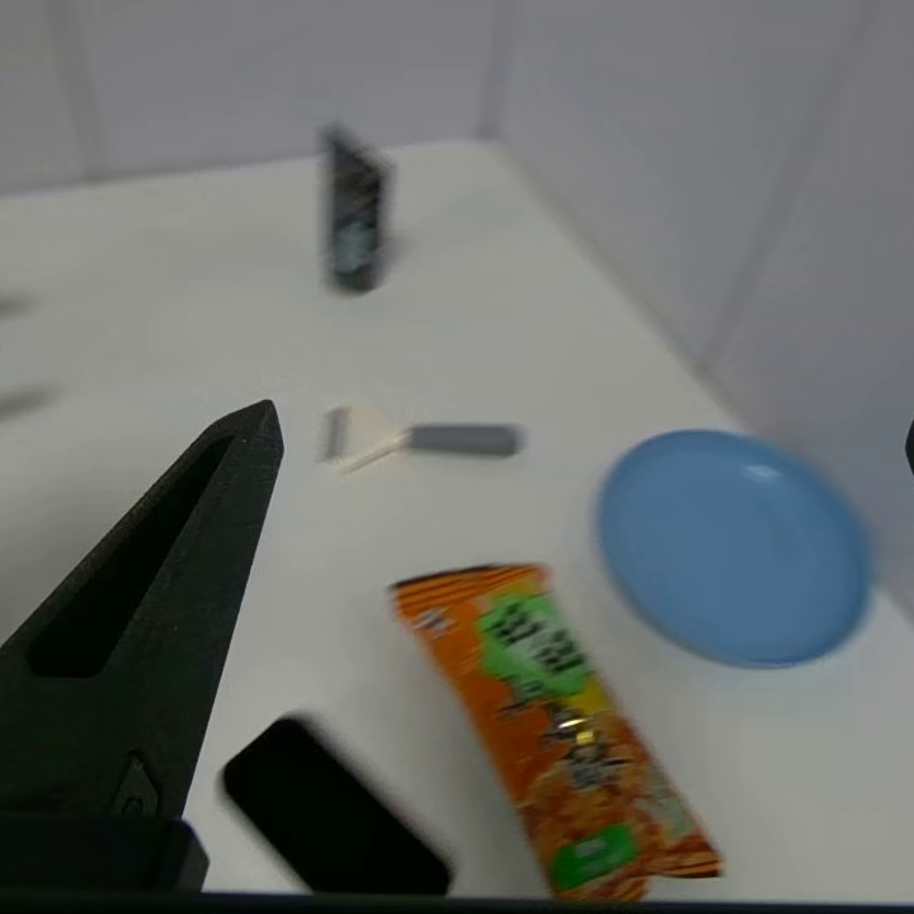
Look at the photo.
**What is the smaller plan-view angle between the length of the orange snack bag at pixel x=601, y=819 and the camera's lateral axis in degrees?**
roughly 63°

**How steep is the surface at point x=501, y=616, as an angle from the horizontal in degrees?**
roughly 12°

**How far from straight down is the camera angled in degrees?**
roughly 41°

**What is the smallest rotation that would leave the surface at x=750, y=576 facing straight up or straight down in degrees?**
roughly 2°

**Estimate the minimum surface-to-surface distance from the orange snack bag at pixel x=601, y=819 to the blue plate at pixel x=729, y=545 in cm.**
roughly 6.0 cm

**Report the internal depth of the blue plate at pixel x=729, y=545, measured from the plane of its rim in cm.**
roughly 1.7 cm

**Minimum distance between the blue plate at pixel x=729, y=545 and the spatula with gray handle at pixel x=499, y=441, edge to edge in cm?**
roughly 6.9 cm

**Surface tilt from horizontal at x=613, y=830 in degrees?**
roughly 9°

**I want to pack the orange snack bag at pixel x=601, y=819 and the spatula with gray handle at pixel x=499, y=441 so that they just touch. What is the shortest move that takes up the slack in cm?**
roughly 11.0 cm

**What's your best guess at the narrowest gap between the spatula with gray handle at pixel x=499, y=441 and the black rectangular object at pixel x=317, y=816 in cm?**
roughly 18.9 cm

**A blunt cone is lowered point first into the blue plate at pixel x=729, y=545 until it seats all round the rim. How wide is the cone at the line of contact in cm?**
roughly 18.4 cm

